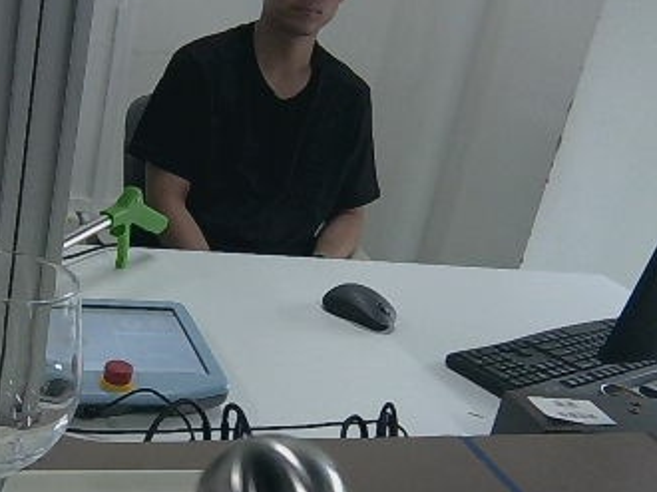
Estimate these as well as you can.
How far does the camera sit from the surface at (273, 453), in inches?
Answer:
4.6 in
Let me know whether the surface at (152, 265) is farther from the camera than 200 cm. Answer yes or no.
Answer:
No
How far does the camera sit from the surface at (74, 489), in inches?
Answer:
23.5 in
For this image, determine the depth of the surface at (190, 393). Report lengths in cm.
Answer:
92.9 cm
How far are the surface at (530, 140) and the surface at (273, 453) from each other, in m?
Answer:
2.340 m
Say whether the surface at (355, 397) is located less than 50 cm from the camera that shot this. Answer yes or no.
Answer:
No
